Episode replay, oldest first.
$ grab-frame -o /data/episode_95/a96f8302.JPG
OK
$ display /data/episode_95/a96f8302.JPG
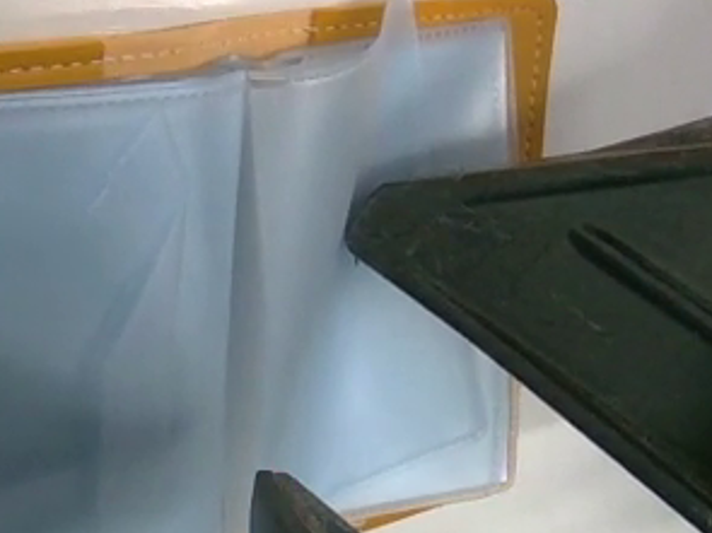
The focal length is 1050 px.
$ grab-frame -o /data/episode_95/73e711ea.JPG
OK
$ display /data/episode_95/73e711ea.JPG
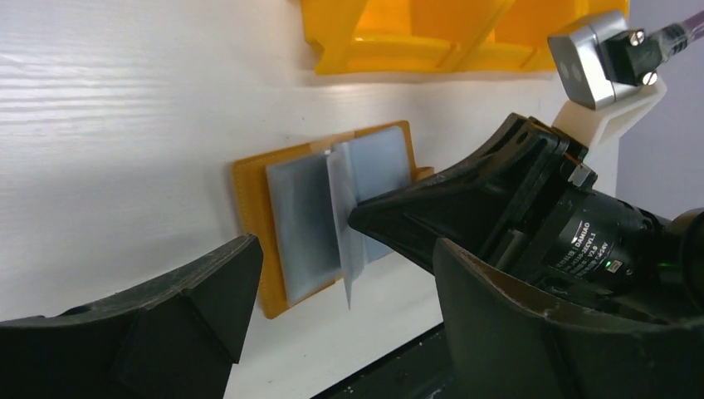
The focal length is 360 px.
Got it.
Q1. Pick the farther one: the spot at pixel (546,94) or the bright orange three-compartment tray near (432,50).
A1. the spot at pixel (546,94)

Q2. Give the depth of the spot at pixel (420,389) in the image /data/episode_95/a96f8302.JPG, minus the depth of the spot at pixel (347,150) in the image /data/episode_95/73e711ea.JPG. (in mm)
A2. -45mm

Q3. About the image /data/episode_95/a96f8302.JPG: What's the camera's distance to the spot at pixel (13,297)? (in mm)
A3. about 143mm

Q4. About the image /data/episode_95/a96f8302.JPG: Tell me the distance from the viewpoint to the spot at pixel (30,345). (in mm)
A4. about 147mm

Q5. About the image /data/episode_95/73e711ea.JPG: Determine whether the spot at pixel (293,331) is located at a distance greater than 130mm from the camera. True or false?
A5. true

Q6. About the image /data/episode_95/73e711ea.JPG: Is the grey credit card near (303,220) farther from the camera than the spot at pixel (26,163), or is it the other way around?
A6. the grey credit card near (303,220)

